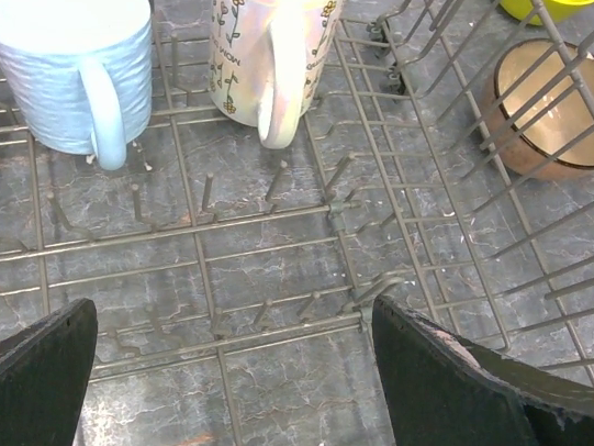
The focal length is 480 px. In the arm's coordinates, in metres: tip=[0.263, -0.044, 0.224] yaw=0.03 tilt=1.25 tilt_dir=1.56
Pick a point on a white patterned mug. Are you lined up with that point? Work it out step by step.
White patterned mug: at (275, 20)
Going straight down, the gripper lands at: (198, 378)
Error right in the picture: about 0.034 m
Error up in the picture: about 0.191 m
Picture right, in the arm's axes = (cos(yaw), sin(yaw)) = (cos(0.03), sin(0.03)) = (1.000, 0.030)
Picture up, in the arm's axes = (-sin(yaw), cos(yaw)) = (-0.030, 1.000)
Move = error right * picture right + error up * picture up = 0.034 * (1.000, 0.030) + 0.191 * (-0.030, 1.000) = (0.028, 0.192) m
New position = tip + move = (0.263, -0.044) + (0.028, 0.192) = (0.291, 0.148) m
Distance to move = sqrt(0.028^2 + 0.192^2) = 0.194 m
Lined up (within 0.02 m)? 0.194 >= 0.02, so no
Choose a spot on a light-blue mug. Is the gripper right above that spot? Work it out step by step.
Light-blue mug: at (68, 31)
Going straight down, the gripper lands at: (198, 378)
Error right in the picture: about -0.087 m
Error up in the picture: about 0.182 m
Picture right, in the arm's axes = (cos(yaw), sin(yaw)) = (cos(0.03), sin(0.03)) = (1.000, 0.030)
Picture up, in the arm's axes = (-sin(yaw), cos(yaw)) = (-0.030, 1.000)
Move = error right * picture right + error up * picture up = -0.087 * (1.000, 0.030) + 0.182 * (-0.030, 1.000) = (-0.092, 0.179) m
New position = tip + move = (0.263, -0.044) + (-0.092, 0.179) = (0.171, 0.135) m
Distance to move = sqrt((-0.092)^2 + 0.179^2) = 0.201 m
Lined up (within 0.02 m)? 0.201 >= 0.02, so no
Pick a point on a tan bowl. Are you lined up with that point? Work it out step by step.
Tan bowl: at (566, 121)
Going straight down, the gripper lands at: (198, 378)
Error right in the picture: about 0.326 m
Error up in the picture: about 0.222 m
Picture right, in the arm's axes = (cos(yaw), sin(yaw)) = (cos(0.03), sin(0.03)) = (1.000, 0.030)
Picture up, in the arm's axes = (-sin(yaw), cos(yaw)) = (-0.030, 1.000)
Move = error right * picture right + error up * picture up = 0.326 * (1.000, 0.030) + 0.222 * (-0.030, 1.000) = (0.319, 0.232) m
New position = tip + move = (0.263, -0.044) + (0.319, 0.232) = (0.582, 0.188) m
Distance to move = sqrt(0.319^2 + 0.232^2) = 0.394 m
Lined up (within 0.02 m)? 0.394 >= 0.02, so no
